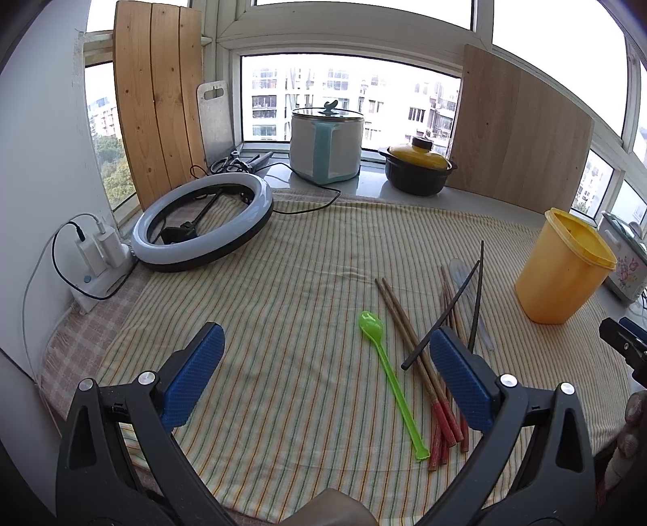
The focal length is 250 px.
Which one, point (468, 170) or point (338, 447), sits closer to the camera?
point (338, 447)

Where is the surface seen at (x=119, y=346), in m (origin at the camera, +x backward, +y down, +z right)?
(-0.190, 0.099, -0.223)

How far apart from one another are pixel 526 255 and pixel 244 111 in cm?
83.0

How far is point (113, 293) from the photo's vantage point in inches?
10.10

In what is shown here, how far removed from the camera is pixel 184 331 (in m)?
0.226

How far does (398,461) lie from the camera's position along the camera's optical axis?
15.1 centimetres

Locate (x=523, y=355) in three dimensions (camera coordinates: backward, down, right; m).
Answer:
(-0.224, 0.126, 0.254)

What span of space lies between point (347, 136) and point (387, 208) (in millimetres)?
172

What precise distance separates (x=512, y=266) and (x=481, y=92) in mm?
442

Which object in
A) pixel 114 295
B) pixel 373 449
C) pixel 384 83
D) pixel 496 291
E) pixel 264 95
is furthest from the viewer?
pixel 264 95

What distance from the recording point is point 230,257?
1.068 ft

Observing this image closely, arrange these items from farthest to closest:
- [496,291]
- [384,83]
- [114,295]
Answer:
1. [384,83]
2. [496,291]
3. [114,295]

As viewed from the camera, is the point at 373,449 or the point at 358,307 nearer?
the point at 373,449

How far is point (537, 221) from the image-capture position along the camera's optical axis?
0.537 metres

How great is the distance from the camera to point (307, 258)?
339mm

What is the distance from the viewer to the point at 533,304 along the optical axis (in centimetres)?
25.9

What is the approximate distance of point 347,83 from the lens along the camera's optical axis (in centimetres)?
56.7

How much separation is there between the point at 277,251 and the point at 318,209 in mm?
116

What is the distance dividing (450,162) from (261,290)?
543mm

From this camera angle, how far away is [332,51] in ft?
1.601

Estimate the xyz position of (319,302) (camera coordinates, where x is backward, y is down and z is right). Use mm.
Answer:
(-284, 53, -5)

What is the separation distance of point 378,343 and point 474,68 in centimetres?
65.8

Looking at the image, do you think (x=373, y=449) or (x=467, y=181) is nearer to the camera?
(x=373, y=449)
